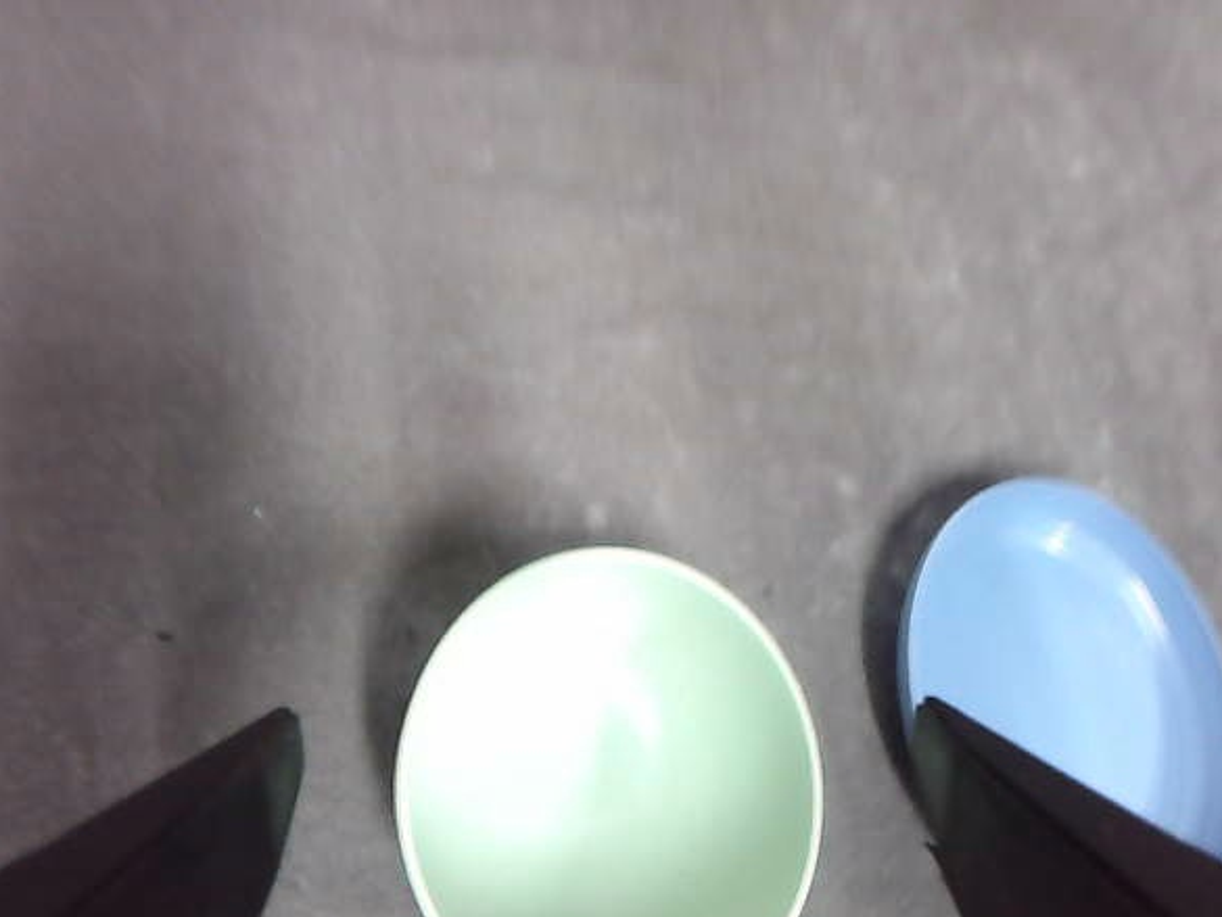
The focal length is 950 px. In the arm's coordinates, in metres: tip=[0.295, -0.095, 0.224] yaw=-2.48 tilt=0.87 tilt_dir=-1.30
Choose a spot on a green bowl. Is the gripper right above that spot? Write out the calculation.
Green bowl: at (608, 776)
Spot straight below the gripper: (346, 848)
Gap right in the image ≈ 0.089 m
Gap up in the image ≈ 0.026 m
Image right, in the arm's axes = (cos(yaw), sin(yaw)) = (cos(-2.48), sin(-2.48)) = (-0.789, -0.614)
Image up, in the arm's axes = (-sin(yaw), cos(yaw)) = (0.614, -0.789)
Move = gap right × image right + gap up × image up = 0.089 × (-0.789, -0.614) + 0.026 × (0.614, -0.789) = (-0.054, -0.075) m
Goal = tip + move = (0.295, -0.095) + (-0.054, -0.075) = (0.241, -0.170) m
Length of the move = √((-0.054)² + (-0.075)²) = 0.092 m
Lined up (within 0.02 m)? 0.092 ≥ 0.02, so no
